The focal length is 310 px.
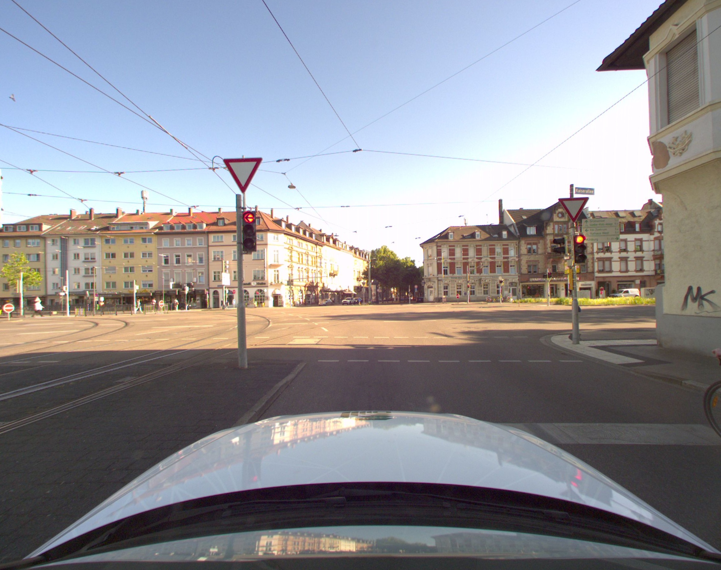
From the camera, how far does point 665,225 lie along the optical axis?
7497 mm

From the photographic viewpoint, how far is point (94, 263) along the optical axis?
58860 millimetres

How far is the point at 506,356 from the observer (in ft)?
24.1

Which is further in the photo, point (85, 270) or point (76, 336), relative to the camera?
point (85, 270)

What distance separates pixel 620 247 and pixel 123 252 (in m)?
92.8

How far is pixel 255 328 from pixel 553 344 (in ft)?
38.3

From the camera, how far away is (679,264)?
23.5 feet

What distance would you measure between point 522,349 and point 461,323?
265 inches

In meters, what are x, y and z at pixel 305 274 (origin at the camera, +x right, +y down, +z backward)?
(-12.19, -2.14, -68.54)

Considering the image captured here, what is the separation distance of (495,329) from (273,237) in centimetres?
5218

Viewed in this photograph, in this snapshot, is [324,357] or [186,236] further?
[186,236]

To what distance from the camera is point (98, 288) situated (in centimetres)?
5875

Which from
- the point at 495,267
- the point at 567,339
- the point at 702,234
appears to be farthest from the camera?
the point at 495,267

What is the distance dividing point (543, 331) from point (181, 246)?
206 feet

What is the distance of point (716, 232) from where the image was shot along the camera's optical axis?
641 centimetres

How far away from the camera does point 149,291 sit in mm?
58558

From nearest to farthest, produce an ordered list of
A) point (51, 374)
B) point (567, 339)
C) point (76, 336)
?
point (51, 374) < point (567, 339) < point (76, 336)

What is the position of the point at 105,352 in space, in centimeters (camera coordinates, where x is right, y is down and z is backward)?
(-700, 184, -847)

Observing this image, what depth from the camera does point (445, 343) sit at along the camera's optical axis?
369 inches

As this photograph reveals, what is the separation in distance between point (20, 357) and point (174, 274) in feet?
188

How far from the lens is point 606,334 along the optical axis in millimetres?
10073

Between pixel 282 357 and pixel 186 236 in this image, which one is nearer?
pixel 282 357

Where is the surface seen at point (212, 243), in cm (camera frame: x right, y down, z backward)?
(-2776, -760, -5863)
